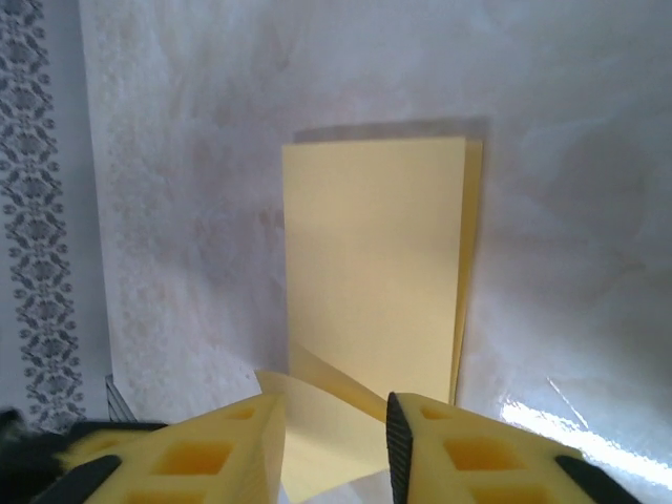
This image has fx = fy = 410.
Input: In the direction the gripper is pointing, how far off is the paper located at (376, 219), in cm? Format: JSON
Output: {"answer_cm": 7.8}
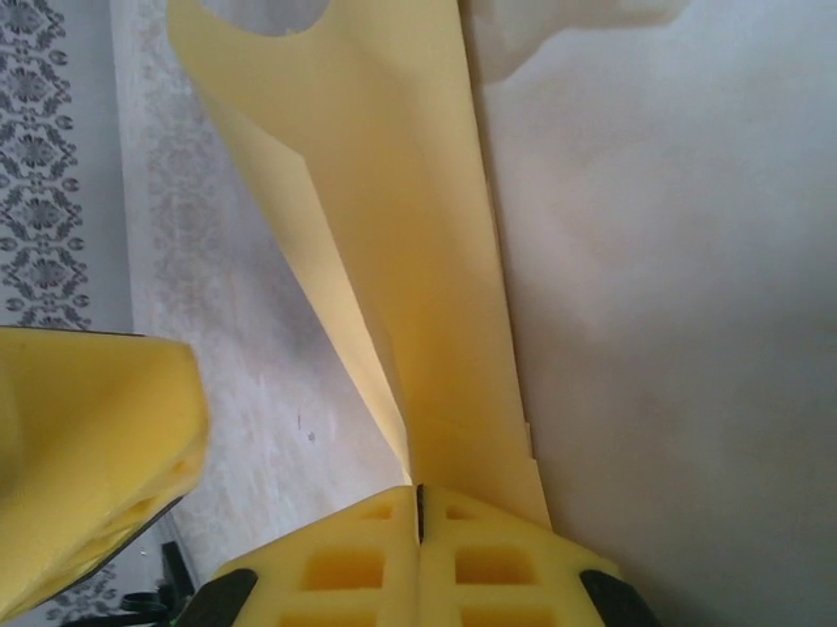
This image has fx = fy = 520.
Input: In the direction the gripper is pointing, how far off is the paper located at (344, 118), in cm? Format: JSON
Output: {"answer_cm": 2.6}
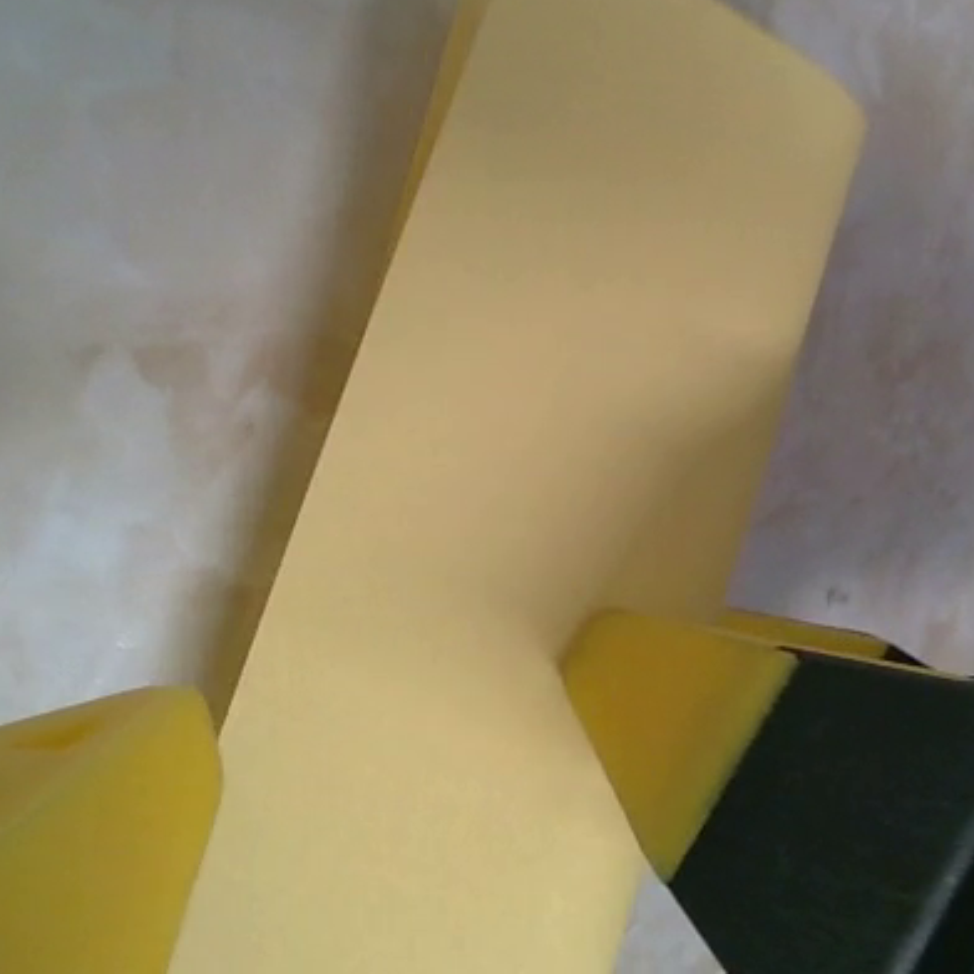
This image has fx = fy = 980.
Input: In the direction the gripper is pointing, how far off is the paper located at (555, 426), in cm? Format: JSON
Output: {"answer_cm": 7.1}
